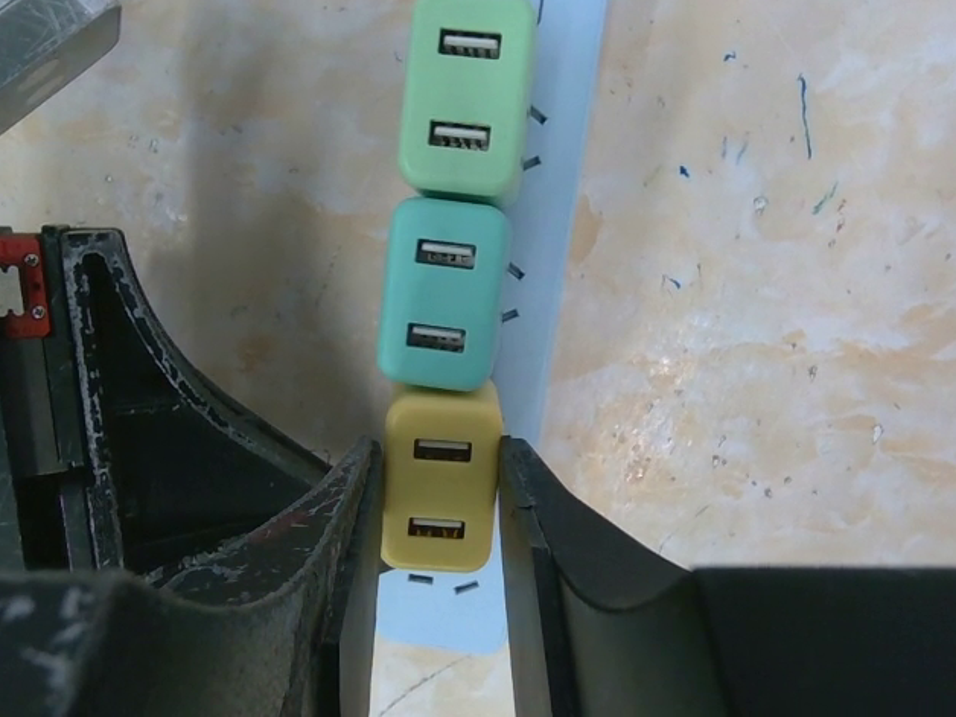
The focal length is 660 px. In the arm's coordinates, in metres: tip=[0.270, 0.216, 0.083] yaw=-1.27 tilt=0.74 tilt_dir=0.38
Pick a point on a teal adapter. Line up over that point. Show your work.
Teal adapter: at (449, 236)
Going straight down, the gripper lands at: (448, 446)
Gap right in the picture ≈ 0.001 m
Gap up in the picture ≈ 0.046 m
Picture right, in the arm's axes = (cos(yaw), sin(yaw)) = (cos(-1.27), sin(-1.27)) = (0.296, -0.955)
Picture up, in the arm's axes = (-sin(yaw), cos(yaw)) = (0.955, 0.296)
Move = gap right × picture right + gap up × picture up = 0.001 × (0.296, -0.955) + 0.046 × (0.955, 0.296) = (0.044, 0.013) m
Goal = tip + move = (0.270, 0.216) + (0.044, 0.013) = (0.314, 0.229) m
Length of the move = √(0.044² + 0.013²) = 0.046 m
Lined up before the move (within 0.02 m)? 0.046 ≥ 0.02, so no
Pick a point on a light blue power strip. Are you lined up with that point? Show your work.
Light blue power strip: at (445, 614)
Going straight down, the gripper lands at: (448, 446)
Gap right in the picture ≈ -0.004 m
Gap up in the picture ≈ -0.067 m
Picture right, in the arm's axes = (cos(yaw), sin(yaw)) = (cos(-1.27), sin(-1.27)) = (0.296, -0.955)
Picture up, in the arm's axes = (-sin(yaw), cos(yaw)) = (0.955, 0.296)
Move = gap right × picture right + gap up × picture up = -0.004 × (0.296, -0.955) + (-0.067) × (0.955, 0.296) = (-0.065, -0.016) m
Goal = tip + move = (0.270, 0.216) + (-0.065, -0.016) = (0.205, 0.200) m
Length of the move = √((-0.065)² + (-0.016)²) = 0.067 m
Lined up (within 0.02 m)? 0.067 ≥ 0.02, so no
